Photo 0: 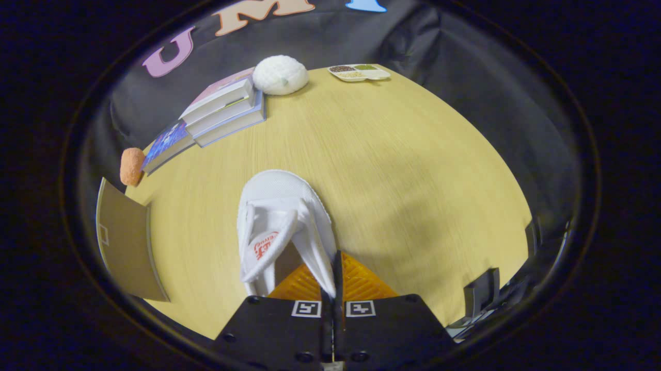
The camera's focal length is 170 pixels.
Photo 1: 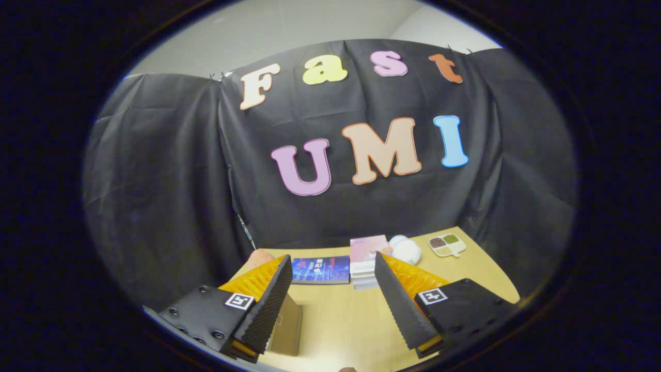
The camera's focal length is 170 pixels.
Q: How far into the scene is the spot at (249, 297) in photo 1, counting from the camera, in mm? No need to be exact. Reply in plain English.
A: From the lens, the spot at (249, 297) in photo 1 is about 67 millimetres away.
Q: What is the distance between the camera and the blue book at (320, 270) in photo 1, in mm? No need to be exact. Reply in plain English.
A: The blue book at (320, 270) in photo 1 has a depth from the camera of 632 millimetres.
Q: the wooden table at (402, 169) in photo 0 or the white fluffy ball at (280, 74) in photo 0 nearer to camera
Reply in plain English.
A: From the camera's viewpoint, the closer of the wooden table at (402, 169) in photo 0 and the white fluffy ball at (280, 74) in photo 0 is the wooden table.
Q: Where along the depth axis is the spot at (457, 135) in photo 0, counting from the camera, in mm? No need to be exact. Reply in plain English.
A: Judging by eye, the spot at (457, 135) in photo 0 is 263 millimetres from the camera.
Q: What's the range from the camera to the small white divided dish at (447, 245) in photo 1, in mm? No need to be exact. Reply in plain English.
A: The small white divided dish at (447, 245) in photo 1 sits 626 millimetres from the camera.
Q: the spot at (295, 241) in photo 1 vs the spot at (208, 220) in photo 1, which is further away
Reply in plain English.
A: Of the spot at (295, 241) in photo 1 and the spot at (208, 220) in photo 1, the camera is farther from the spot at (295, 241) in photo 1.
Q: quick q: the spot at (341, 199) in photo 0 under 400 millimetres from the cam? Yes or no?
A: Yes
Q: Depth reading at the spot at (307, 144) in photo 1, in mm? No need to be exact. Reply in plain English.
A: The z-distance from the camera to the spot at (307, 144) in photo 1 is 826 millimetres.
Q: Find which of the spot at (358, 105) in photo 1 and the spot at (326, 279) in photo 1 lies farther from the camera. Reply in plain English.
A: Of the spot at (358, 105) in photo 1 and the spot at (326, 279) in photo 1, the one farther from the camera is the spot at (358, 105) in photo 1.
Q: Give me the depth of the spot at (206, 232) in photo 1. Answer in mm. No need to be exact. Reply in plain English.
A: The depth of the spot at (206, 232) in photo 1 is 680 millimetres.
